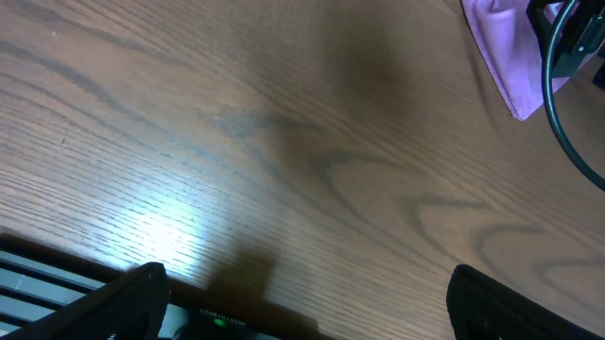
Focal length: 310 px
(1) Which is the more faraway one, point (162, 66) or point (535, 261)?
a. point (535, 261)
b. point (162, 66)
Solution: a.
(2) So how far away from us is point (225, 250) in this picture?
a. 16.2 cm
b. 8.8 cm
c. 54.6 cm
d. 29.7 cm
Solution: d.
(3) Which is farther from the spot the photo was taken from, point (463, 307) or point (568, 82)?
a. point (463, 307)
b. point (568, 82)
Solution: b.
